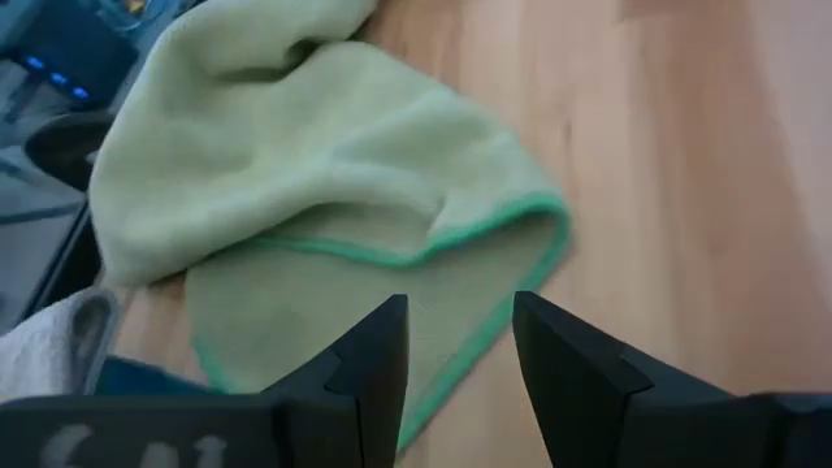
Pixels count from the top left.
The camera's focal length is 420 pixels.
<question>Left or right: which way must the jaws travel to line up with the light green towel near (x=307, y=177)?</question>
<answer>Left</answer>
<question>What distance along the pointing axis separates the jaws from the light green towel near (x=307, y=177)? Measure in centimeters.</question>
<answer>7 cm</answer>
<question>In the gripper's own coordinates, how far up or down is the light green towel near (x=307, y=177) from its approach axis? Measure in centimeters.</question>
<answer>Up: 2 cm</answer>
